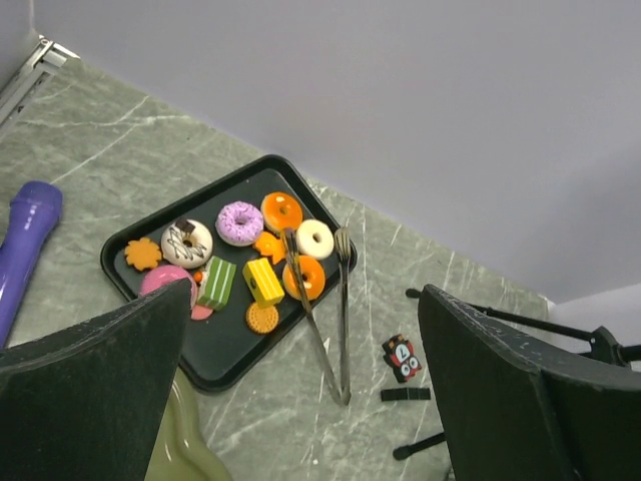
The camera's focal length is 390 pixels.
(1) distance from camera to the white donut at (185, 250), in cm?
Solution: 51.9 cm.
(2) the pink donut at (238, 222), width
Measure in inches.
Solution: 2.6 in.
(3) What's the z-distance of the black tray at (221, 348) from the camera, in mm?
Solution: 526 mm.
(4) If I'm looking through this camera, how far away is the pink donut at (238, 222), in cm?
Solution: 58.7 cm.
